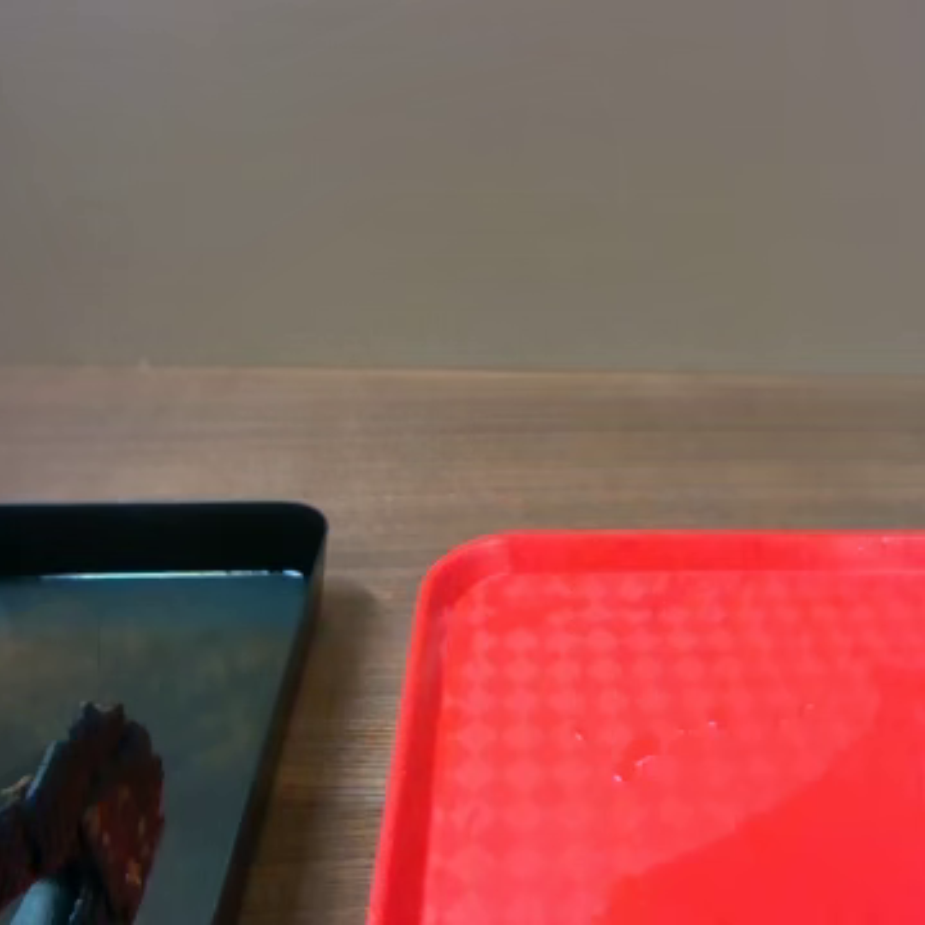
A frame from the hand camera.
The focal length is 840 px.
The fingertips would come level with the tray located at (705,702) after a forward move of 19 cm.
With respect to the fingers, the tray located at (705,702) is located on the right.
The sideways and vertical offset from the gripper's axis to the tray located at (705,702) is 5 cm to the right and 16 cm down.
